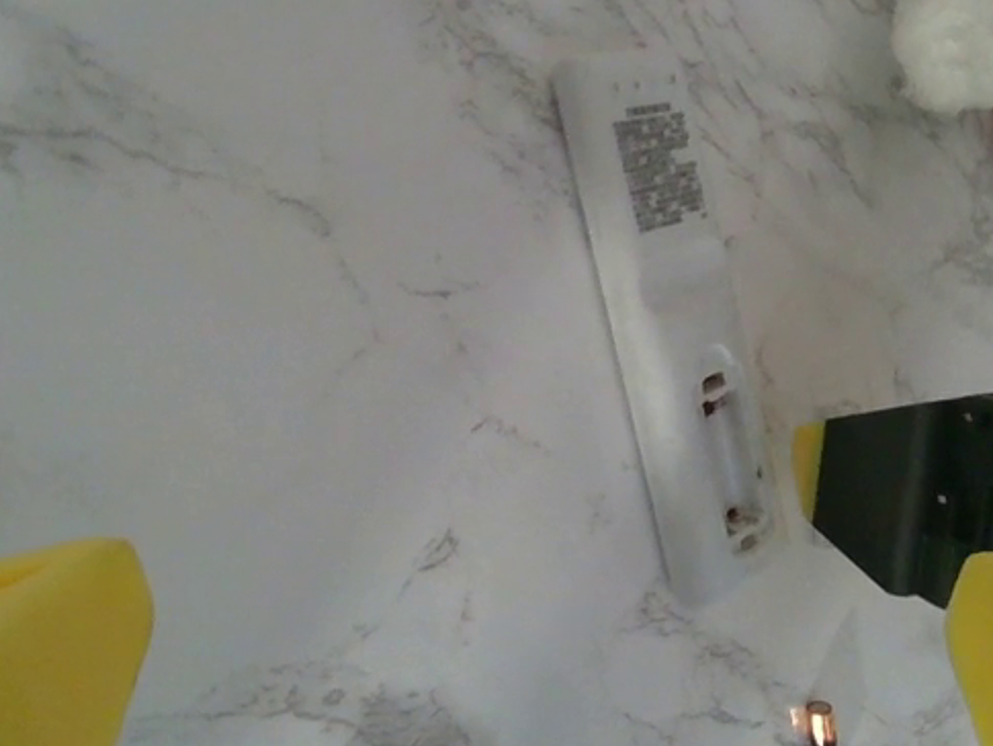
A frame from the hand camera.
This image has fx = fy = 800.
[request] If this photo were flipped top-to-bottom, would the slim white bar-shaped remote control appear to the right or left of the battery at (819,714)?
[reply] left
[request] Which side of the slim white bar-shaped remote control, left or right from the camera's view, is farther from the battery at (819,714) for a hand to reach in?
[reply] left
